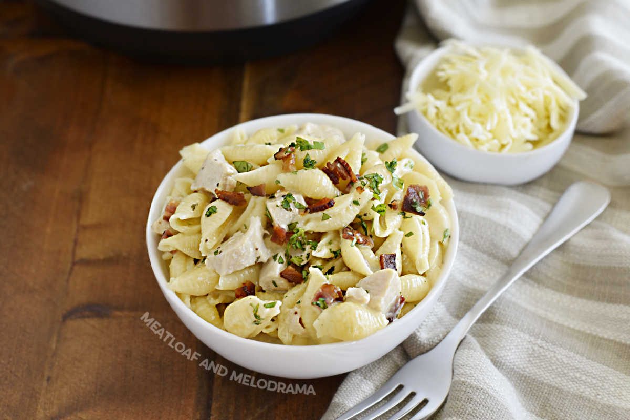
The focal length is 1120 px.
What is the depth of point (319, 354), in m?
0.50
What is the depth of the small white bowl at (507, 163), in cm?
61.6
